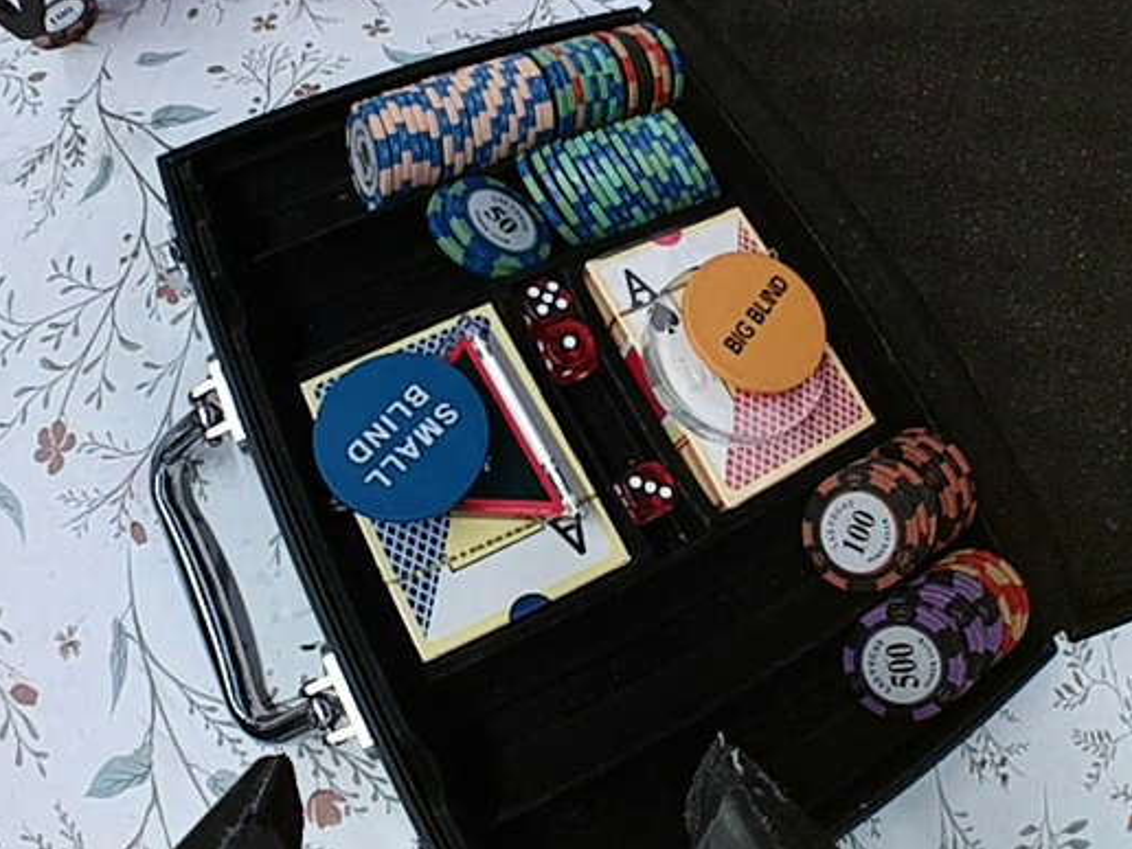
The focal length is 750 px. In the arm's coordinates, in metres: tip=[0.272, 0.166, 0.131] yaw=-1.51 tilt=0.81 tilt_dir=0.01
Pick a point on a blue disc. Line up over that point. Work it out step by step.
Blue disc: at (404, 424)
Going straight down, the gripper lands at: (478, 738)
Offset right in the picture: about -0.019 m
Offset up in the picture: about 0.084 m
Picture right, in the arm's axes = (cos(yaw), sin(yaw)) = (cos(-1.51), sin(-1.51)) = (0.061, -0.998)
Picture up, in the arm's axes = (-sin(yaw), cos(yaw)) = (0.998, 0.061)
Move = offset right * picture right + offset up * picture up = -0.019 * (0.061, -0.998) + 0.084 * (0.998, 0.061) = (0.083, 0.024) m
Target = tip + move = (0.272, 0.166) + (0.083, 0.024) = (0.355, 0.190) m
Length of the move = sqrt(0.083^2 + 0.024^2) = 0.086 m
Lined up already (within 0.02 m)? 0.086 >= 0.02, so no
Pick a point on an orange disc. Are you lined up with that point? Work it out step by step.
Orange disc: at (755, 325)
Going straight down, the gripper lands at: (478, 738)
Offset right in the picture: about 0.086 m
Offset up in the picture: about 0.116 m
Picture right, in the arm's axes = (cos(yaw), sin(yaw)) = (cos(-1.51), sin(-1.51)) = (0.061, -0.998)
Picture up, in the arm's axes = (-sin(yaw), cos(yaw)) = (0.998, 0.061)
Move = offset right * picture right + offset up * picture up = 0.086 * (0.061, -0.998) + 0.116 * (0.998, 0.061) = (0.121, -0.079) m
Target = tip + move = (0.272, 0.166) + (0.121, -0.079) = (0.393, 0.087) m
Length of the move = sqrt(0.121^2 + (-0.079)^2) = 0.145 m
Lined up (within 0.02 m)? 0.145 >= 0.02, so no
